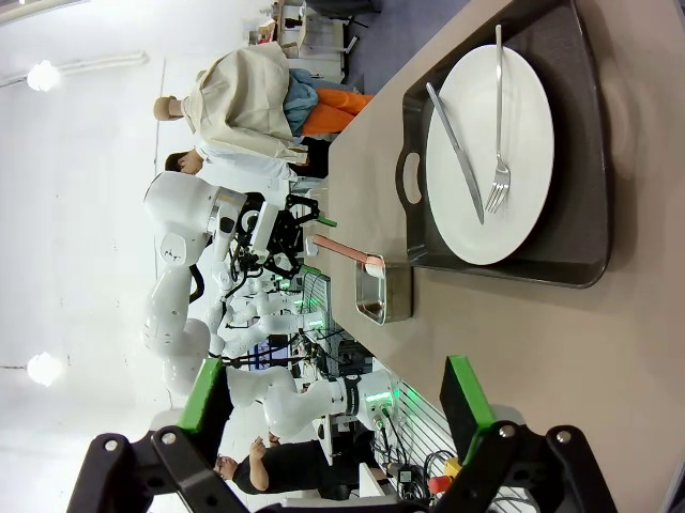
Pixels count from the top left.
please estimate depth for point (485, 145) 0.42 m
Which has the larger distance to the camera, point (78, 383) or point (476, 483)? Point (78, 383)
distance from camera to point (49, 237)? 3.08 m
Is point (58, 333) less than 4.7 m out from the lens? Yes
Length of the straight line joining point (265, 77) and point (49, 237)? 2.90 m
